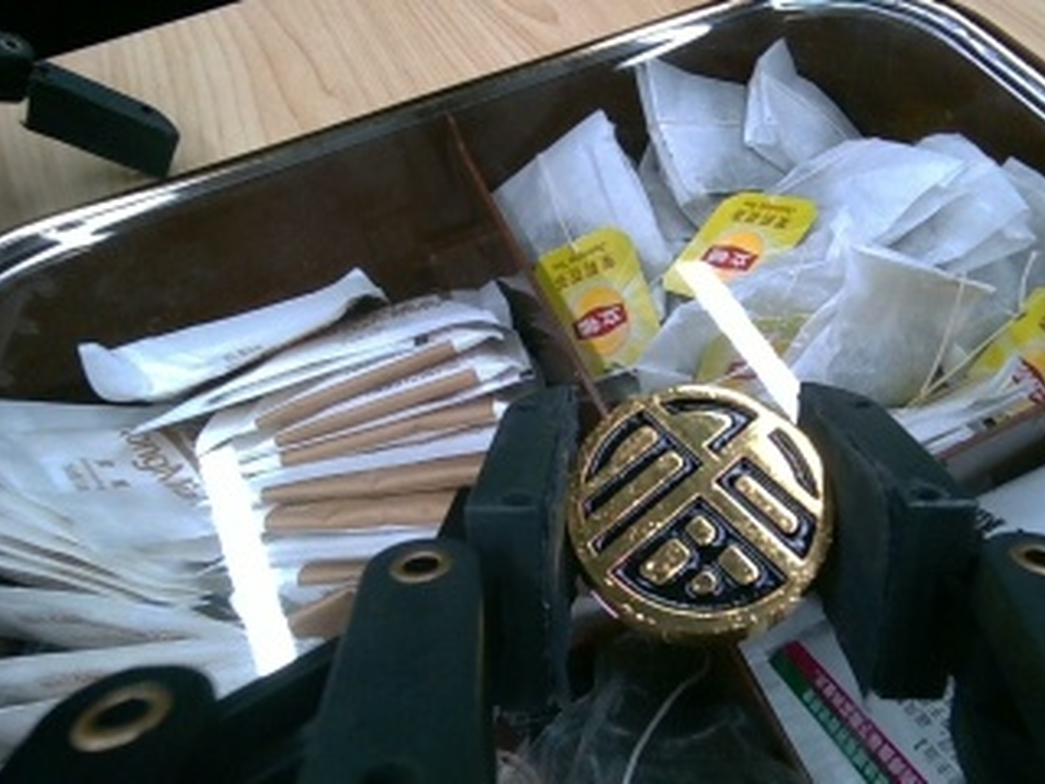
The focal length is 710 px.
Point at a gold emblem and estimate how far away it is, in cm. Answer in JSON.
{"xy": [700, 534], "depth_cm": 7.4}
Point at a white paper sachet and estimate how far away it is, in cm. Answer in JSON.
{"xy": [151, 367], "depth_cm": 15.6}
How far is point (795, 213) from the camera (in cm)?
15.5
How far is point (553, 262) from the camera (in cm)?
17.0
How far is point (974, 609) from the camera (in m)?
0.068
